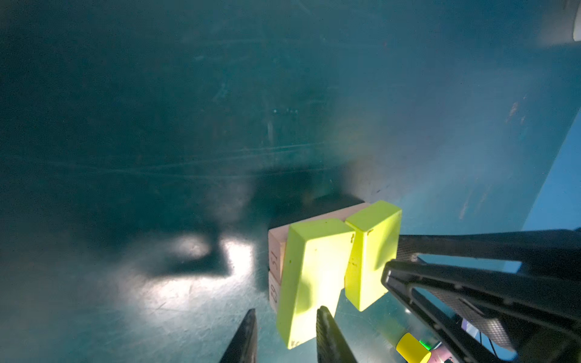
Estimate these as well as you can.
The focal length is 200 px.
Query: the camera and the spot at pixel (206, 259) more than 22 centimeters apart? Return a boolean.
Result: false
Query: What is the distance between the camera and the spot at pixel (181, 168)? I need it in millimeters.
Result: 79 millimeters
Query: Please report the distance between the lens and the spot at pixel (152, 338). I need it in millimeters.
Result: 97 millimeters
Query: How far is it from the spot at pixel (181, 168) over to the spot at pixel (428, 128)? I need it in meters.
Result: 0.167 meters
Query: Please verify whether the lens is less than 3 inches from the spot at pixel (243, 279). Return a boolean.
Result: false
